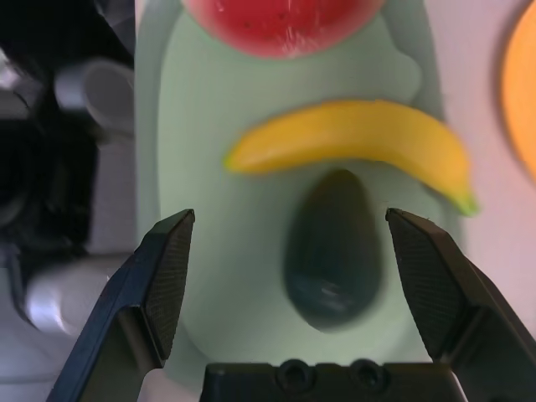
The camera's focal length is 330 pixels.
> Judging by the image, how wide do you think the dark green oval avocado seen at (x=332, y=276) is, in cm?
about 6.0 cm
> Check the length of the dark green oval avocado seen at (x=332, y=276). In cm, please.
about 9.6 cm
